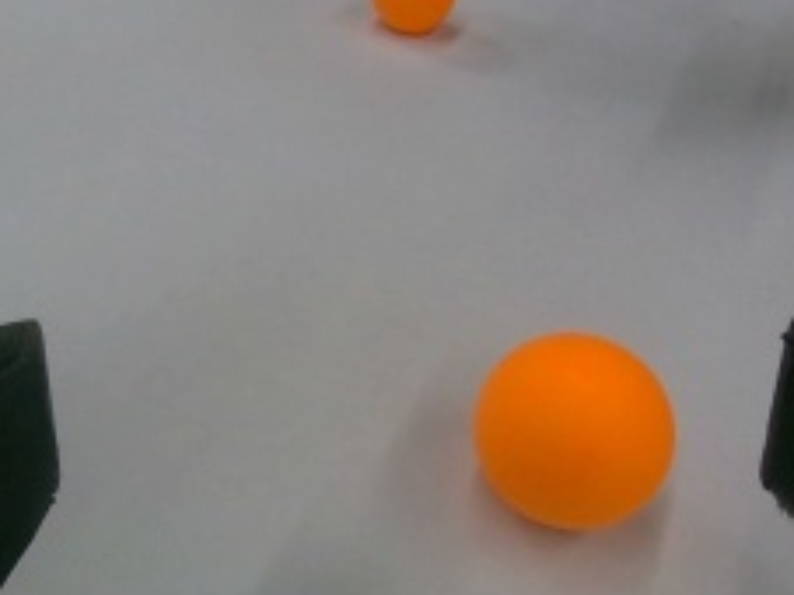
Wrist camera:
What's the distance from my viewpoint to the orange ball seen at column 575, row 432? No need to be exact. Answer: The depth is 6 inches.
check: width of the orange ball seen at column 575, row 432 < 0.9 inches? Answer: No
